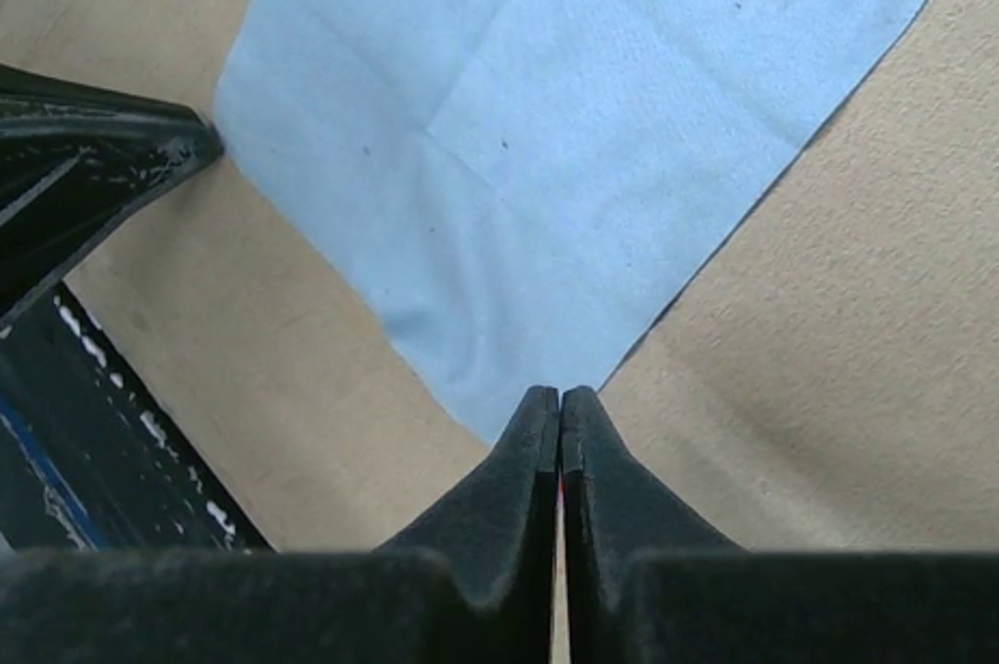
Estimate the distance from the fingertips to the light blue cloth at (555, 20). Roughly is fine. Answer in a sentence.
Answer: From the fingertips, the distance to the light blue cloth comes to 3 inches.
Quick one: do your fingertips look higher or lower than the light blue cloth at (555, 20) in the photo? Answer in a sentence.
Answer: In the photo, the fingertips appear lower than the light blue cloth at (555, 20).
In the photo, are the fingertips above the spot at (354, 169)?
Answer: No.
